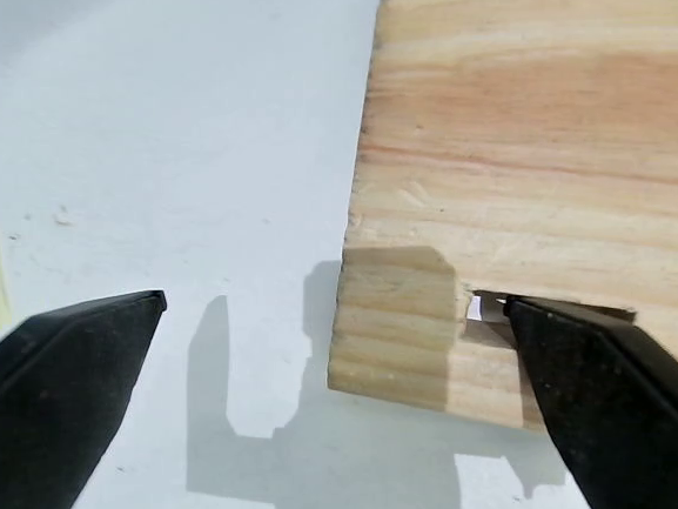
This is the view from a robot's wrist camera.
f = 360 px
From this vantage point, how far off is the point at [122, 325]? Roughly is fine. 81 mm
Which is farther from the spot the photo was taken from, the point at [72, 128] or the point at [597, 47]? the point at [72, 128]
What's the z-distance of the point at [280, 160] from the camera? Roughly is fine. 136 mm
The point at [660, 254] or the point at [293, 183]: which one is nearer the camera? the point at [660, 254]
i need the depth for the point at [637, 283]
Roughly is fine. 90 mm
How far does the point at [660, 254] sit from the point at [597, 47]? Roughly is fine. 56 mm
